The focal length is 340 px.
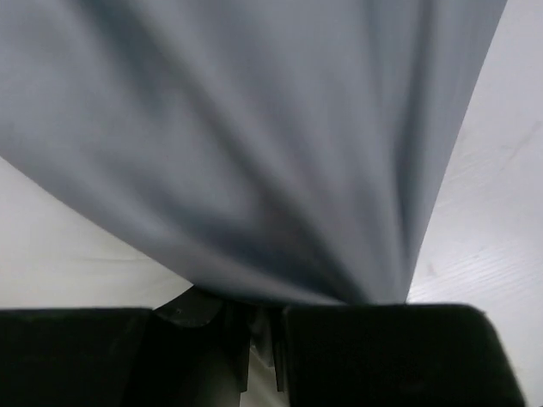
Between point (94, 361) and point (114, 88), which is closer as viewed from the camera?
point (94, 361)

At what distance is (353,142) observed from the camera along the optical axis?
0.250 meters

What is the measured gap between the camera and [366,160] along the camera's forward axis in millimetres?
253

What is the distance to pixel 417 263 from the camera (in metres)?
0.291

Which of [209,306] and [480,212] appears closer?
[209,306]

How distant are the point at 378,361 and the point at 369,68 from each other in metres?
0.264

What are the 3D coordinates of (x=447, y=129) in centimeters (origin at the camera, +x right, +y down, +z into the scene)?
(14.7, -6.2, 27.8)

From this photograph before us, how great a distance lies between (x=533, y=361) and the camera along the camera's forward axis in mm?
293

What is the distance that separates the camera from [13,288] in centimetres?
29.8

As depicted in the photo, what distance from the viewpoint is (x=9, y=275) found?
0.299 m

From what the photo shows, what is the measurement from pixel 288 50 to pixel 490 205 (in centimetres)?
21.6

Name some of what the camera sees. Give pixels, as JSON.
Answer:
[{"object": "pillowcase", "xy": [256, 152]}]

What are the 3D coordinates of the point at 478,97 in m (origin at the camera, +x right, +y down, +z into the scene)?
(0.178, -0.091, 0.284)

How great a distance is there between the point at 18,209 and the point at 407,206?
1.094ft

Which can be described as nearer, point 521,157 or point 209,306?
point 209,306

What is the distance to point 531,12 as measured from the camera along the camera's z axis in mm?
280

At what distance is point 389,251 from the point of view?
0.855 ft

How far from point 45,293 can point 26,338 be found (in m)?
0.322
